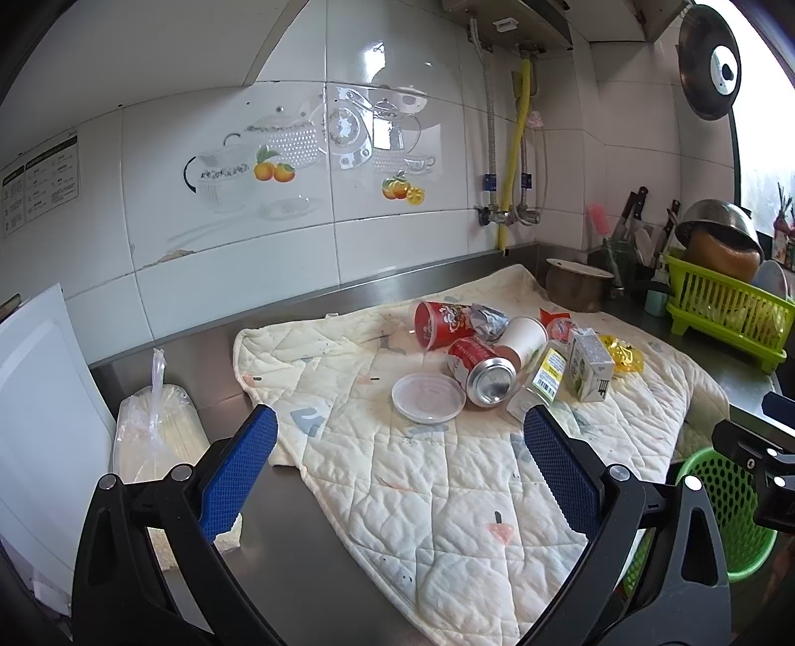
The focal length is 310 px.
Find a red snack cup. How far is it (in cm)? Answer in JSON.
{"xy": [440, 324], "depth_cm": 48.4}
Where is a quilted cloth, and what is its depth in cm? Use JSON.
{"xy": [448, 512], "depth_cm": 24.0}
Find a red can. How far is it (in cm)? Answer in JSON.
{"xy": [487, 377], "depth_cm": 34.2}
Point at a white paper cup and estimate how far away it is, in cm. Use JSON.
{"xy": [522, 337], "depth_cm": 43.4}
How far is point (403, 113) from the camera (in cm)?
48.0
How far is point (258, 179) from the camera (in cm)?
37.9
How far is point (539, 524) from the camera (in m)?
0.21
